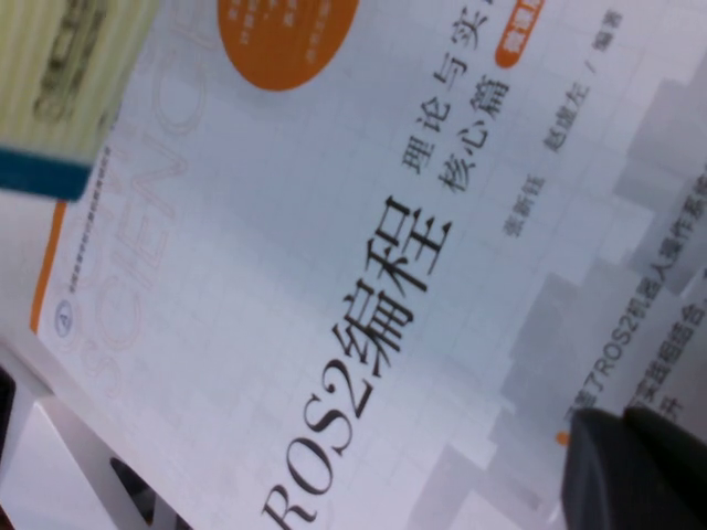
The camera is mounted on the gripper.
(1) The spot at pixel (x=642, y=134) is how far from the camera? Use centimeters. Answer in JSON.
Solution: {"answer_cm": 12.6}
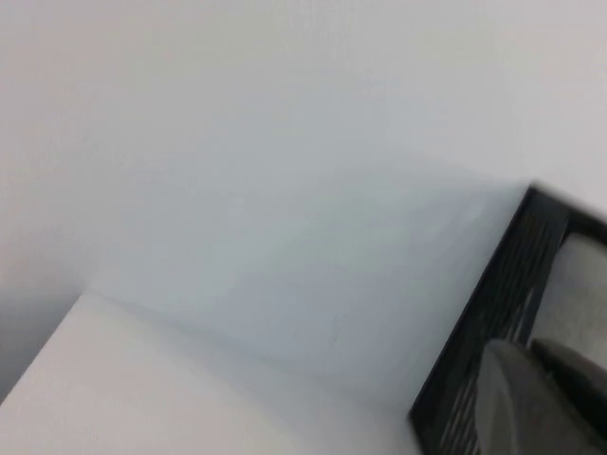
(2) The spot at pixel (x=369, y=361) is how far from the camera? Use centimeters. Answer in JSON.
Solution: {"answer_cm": 64.5}
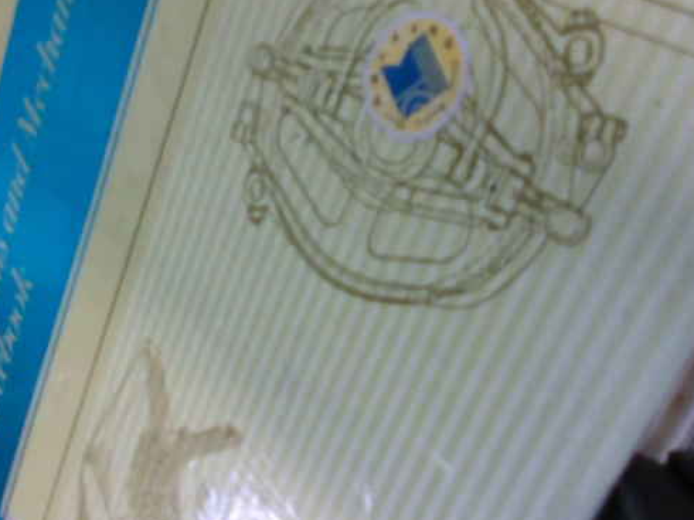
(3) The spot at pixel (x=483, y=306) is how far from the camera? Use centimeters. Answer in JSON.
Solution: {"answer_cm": 11.3}
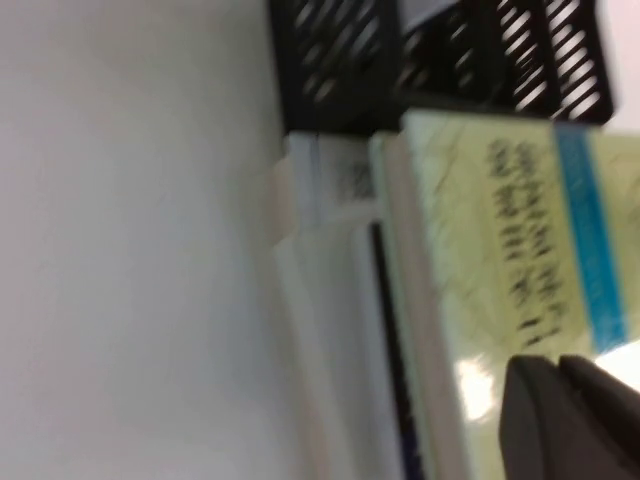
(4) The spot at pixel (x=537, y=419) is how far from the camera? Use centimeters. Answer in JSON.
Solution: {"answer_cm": 8.9}
